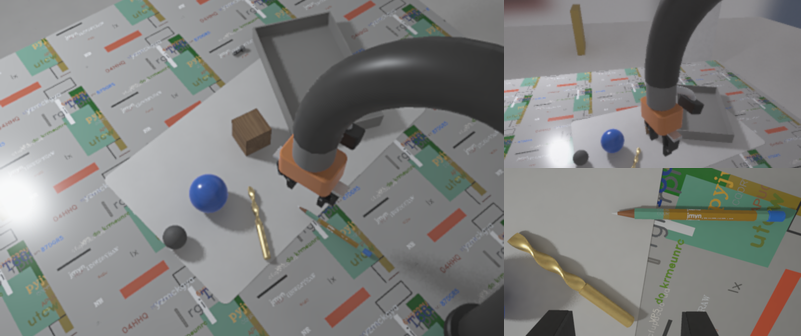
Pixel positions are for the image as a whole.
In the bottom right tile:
camera range to the pencil @ <704, 214> (mm) ... 194
the surface at <559, 170> camera depth (mm) ... 187
direct distance the surface at <798, 169>–the pencil @ <704, 214> (mm) ... 86
depth of the surface at <540, 236> (mm) ... 205
depth to the surface at <719, 220> (mm) ... 199
